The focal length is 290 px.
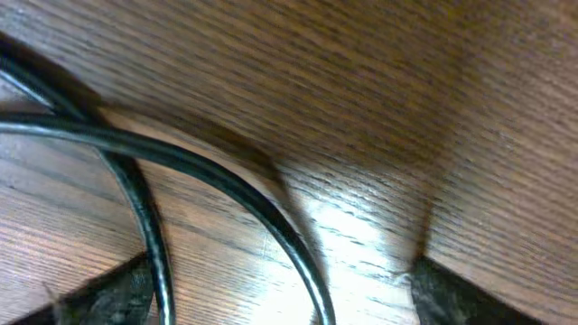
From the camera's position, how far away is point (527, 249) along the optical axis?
93mm

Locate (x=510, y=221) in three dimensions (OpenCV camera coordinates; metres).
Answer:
(0.068, 0.018, 0.089)

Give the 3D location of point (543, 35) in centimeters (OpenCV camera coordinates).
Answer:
(5.9, -2.9, 6.7)

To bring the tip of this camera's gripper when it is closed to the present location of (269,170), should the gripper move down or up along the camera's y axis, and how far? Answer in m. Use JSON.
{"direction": "up", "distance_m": 0.033}

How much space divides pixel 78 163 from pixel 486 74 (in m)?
0.109

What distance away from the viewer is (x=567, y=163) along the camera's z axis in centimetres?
8.0

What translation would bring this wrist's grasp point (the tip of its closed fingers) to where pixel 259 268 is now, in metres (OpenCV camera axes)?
(-0.009, 0.000, 0.002)

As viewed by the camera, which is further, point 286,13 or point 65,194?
point 65,194

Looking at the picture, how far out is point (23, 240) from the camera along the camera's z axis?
93 millimetres

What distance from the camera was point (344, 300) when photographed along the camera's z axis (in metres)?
0.103

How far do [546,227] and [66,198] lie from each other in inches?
5.73

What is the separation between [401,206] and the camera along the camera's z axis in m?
0.086

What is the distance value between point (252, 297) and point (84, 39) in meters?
0.091

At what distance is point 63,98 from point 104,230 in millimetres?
41

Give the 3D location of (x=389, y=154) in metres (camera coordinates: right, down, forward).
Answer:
(0.028, -0.002, 0.079)

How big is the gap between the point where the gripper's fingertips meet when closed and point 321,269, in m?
0.012

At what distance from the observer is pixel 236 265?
3.79 inches

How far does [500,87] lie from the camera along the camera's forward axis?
0.072 metres

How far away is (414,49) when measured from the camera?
6.8cm

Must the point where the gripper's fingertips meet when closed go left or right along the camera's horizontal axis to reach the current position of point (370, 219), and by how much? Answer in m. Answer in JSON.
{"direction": "right", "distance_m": 0.026}

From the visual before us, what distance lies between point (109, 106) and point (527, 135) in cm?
10.9

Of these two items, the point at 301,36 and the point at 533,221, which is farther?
the point at 533,221

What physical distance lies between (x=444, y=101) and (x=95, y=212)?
0.338 ft

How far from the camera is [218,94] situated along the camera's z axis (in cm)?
7.3
